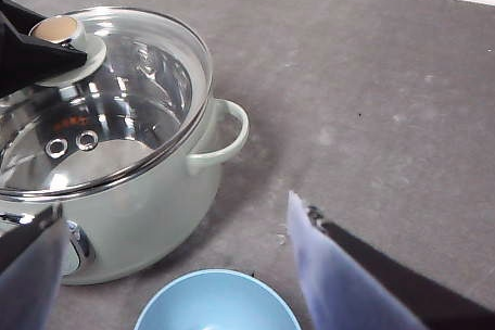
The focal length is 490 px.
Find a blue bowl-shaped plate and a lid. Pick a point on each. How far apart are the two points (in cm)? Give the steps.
Blue bowl-shaped plate: pixel (221, 307), depth ~ 38.2 cm
Lid: pixel (55, 138), depth ~ 51.7 cm
Offset across the image ~ 20.8 cm
Depth offset = 51.7 - 38.2 = 13.5 cm
Total distance = sqrt(offset across the image**2 + depth offset**2) = sqrt(20.8**2 + 13.5**2) = 24.8 cm
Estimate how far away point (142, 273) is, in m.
0.440
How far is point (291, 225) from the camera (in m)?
0.136
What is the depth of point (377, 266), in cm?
9.5
